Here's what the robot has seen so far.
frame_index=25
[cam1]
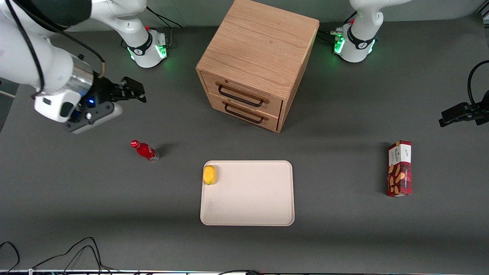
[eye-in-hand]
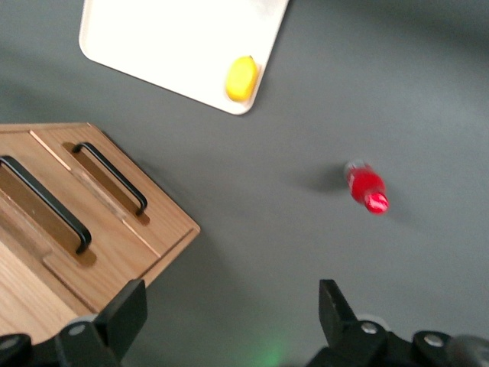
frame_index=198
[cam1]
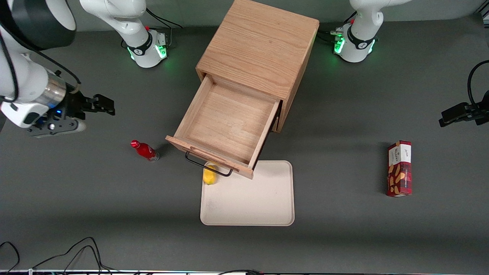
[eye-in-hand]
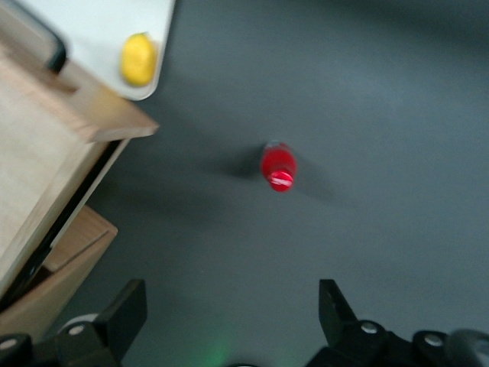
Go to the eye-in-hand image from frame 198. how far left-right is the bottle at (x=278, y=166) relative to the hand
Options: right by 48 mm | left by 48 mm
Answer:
right by 48 mm
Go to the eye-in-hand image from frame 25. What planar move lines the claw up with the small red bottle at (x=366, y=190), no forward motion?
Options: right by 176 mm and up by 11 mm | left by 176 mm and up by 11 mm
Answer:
right by 176 mm and up by 11 mm
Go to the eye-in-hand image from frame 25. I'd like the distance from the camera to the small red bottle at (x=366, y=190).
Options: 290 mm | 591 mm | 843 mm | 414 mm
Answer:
414 mm
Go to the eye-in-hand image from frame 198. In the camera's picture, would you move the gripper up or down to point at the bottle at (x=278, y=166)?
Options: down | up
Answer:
up
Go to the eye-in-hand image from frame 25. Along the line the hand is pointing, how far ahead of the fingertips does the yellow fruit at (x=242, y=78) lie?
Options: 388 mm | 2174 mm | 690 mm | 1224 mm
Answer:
388 mm
